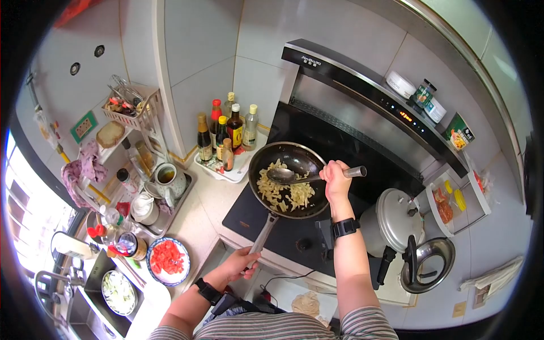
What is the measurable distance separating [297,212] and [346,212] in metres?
0.297

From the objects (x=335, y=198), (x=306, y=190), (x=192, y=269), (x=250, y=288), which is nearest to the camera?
(x=335, y=198)

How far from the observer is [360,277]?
28.2cm

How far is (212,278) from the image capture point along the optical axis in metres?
0.344

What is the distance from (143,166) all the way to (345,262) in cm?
80.4

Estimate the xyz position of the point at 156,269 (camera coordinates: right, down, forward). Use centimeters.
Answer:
(-41.7, 34.0, 46.1)

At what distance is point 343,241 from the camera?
348 millimetres

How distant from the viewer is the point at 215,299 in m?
0.323

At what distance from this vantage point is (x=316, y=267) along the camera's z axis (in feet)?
1.984

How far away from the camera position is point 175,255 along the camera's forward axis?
0.510 m

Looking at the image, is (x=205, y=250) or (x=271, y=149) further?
(x=271, y=149)

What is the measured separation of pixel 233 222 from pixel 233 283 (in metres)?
0.845

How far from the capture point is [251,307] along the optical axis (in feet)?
1.390

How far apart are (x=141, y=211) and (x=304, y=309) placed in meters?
1.366

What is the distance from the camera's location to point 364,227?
599 millimetres

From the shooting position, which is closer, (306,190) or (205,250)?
(205,250)

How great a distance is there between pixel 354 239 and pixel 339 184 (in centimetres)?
12.9

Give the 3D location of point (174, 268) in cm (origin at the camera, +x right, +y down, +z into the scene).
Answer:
(-34.6, 33.1, 48.4)

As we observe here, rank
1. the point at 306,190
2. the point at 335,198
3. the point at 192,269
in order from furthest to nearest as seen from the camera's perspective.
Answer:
1. the point at 306,190
2. the point at 192,269
3. the point at 335,198

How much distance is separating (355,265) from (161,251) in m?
0.628

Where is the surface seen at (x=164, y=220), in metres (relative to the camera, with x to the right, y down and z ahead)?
(-0.440, 0.182, 0.604)

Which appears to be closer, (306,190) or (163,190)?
(163,190)

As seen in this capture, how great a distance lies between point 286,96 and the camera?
2.126ft
